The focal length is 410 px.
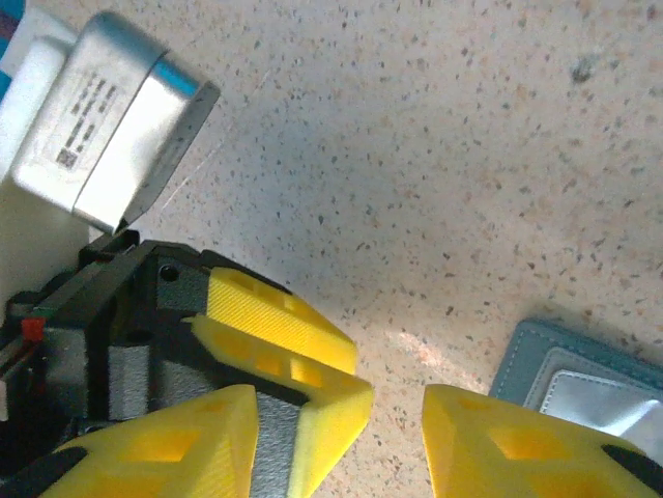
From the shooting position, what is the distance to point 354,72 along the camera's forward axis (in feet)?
0.572

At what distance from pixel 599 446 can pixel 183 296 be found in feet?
0.402

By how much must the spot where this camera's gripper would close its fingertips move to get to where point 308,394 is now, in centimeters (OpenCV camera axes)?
(-0.8, 0.2, 1.1)

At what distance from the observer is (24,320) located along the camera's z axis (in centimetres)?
9.2

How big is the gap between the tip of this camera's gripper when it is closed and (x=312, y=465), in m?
0.024

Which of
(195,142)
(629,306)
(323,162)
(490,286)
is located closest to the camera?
(629,306)

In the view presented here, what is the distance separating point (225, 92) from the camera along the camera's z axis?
0.735ft

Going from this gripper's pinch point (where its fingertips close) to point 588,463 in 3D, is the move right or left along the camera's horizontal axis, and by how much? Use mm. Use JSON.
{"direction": "right", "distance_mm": 36}

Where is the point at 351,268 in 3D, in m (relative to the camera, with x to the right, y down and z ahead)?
(0.009, 0.007, 0.187)

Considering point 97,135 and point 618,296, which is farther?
point 618,296

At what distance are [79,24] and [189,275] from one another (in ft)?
0.964

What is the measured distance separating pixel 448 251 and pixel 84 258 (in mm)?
130

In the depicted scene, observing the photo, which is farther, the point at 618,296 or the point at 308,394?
the point at 618,296

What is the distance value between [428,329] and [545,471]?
0.111m

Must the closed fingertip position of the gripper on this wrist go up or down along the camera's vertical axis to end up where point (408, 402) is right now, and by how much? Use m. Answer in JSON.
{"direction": "down", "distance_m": 0.031}

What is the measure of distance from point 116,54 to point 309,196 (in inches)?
4.62

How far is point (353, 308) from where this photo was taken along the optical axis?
7.44 inches

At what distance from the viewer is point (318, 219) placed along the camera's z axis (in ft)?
0.640

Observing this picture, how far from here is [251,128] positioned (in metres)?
0.215

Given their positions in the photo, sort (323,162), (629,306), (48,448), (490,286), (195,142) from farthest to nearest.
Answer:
(195,142) > (323,162) > (490,286) > (629,306) > (48,448)

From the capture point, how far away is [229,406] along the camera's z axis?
0.078 m

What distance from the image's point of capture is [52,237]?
0.386 feet

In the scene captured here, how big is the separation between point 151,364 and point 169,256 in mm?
54

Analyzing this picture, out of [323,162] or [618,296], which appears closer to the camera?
[618,296]

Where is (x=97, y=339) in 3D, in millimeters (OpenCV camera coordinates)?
(-56, 20, 95)

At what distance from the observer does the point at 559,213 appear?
0.135 m

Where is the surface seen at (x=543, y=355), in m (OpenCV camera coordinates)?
(0.070, 0.034, 0.134)
